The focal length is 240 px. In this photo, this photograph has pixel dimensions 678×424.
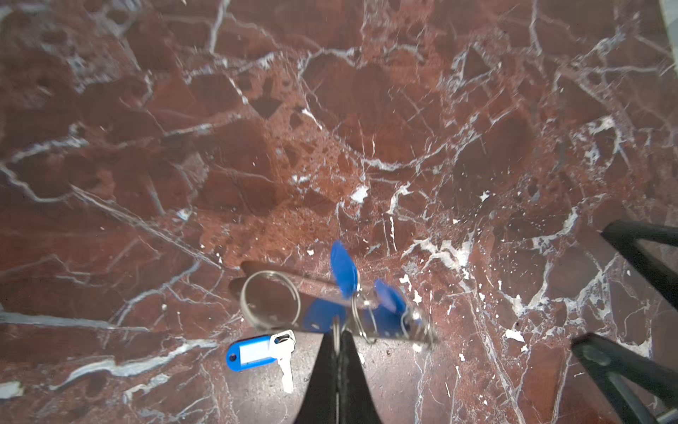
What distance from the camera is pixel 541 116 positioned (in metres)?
0.317

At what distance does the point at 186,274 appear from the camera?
0.219 m

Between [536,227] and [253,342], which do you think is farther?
[536,227]

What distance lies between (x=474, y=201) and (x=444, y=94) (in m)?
0.127

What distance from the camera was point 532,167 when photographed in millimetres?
307

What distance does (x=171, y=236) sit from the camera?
21.9 centimetres

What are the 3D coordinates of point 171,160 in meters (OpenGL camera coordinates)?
(-0.157, 0.044, -0.224)

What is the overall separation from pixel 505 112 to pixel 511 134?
1.09 inches

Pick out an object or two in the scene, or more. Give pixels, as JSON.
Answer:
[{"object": "wire ring", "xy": [270, 273]}, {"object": "keyring", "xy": [343, 270]}]

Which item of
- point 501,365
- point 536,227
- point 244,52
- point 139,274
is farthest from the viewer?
point 536,227

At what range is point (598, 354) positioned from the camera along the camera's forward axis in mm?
110

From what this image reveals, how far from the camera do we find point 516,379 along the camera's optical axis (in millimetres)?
277

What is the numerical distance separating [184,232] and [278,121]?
0.135m

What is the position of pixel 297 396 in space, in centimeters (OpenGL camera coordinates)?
(-3.9, -16.7, -22.9)

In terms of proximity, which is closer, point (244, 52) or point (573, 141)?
point (244, 52)

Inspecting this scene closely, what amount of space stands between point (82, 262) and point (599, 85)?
2.126 ft

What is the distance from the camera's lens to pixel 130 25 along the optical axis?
226 millimetres

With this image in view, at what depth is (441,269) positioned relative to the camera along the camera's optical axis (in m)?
0.270
